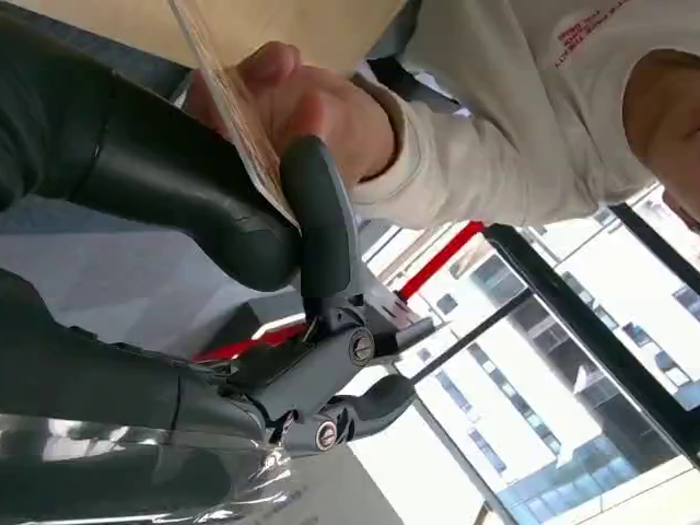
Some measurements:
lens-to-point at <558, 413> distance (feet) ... 11.4
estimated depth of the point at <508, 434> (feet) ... 11.9
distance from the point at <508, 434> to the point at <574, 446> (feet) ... 1.5
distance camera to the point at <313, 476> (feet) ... 10.9
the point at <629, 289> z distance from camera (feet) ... 10.5
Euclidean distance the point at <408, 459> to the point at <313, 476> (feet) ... 2.3
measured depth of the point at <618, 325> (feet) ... 10.6
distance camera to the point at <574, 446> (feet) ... 11.3
